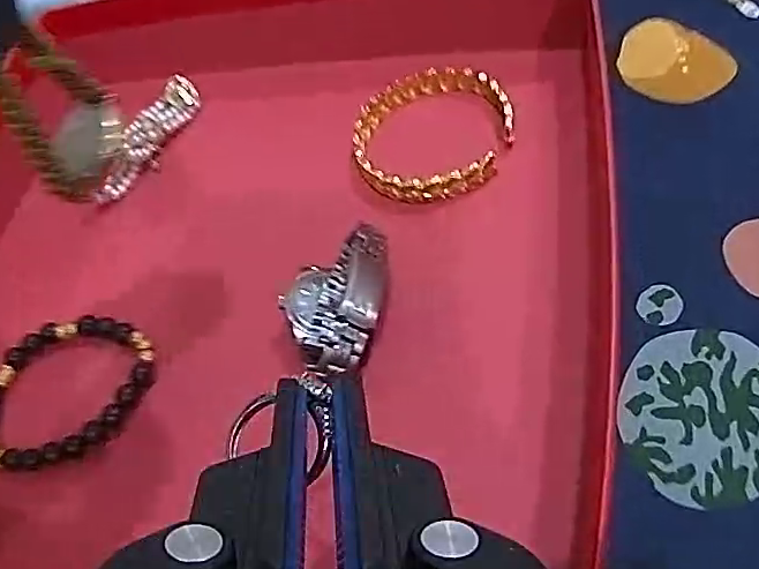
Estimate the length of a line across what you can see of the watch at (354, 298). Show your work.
Real size ~ 3.4 cm
Edge pixels: (297, 345), (388, 271)
Size in the image = sqrt((388 - 297)**2 + (345 - 271)**2) = 117 px
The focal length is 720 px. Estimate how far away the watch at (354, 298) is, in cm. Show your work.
Distance = focal length * real size / size in the image = 720 * 3.4 / 117 = 20.9 cm
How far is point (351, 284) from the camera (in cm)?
20.5
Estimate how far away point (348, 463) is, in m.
0.097
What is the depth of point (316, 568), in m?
0.169
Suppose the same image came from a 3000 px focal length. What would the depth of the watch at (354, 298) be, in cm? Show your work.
Distance = focal length * real size / size in the image = 3000 * 3.4 / 117 = 87.2 cm
